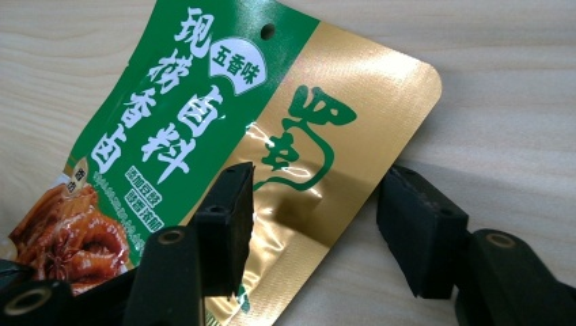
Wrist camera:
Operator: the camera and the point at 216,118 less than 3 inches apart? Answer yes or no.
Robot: No
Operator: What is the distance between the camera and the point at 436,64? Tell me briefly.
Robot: The z-distance from the camera to the point at 436,64 is 113 millimeters.
